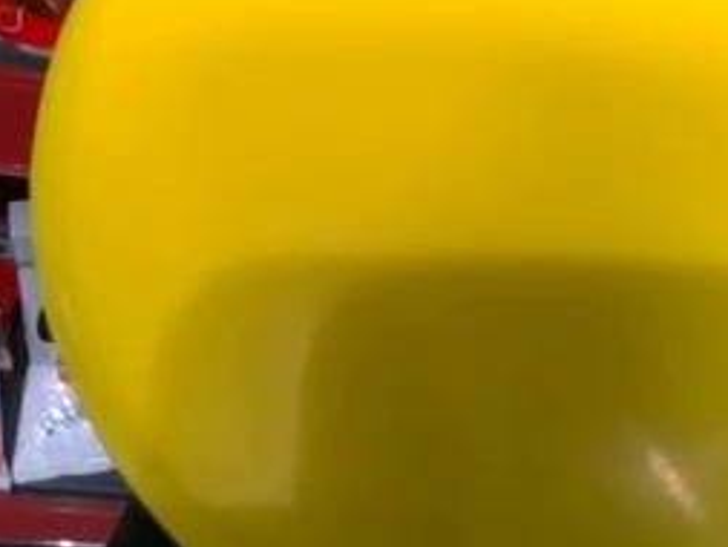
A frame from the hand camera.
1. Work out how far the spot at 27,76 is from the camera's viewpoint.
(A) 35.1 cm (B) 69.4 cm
(A) 35.1 cm
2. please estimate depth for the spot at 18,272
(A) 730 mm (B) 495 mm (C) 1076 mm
(A) 730 mm
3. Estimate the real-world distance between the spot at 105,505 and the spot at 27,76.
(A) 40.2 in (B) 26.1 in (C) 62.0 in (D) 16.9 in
(D) 16.9 in
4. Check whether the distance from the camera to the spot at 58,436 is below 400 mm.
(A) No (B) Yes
(A) No
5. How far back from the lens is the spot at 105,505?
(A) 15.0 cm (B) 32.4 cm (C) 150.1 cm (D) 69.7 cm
(D) 69.7 cm
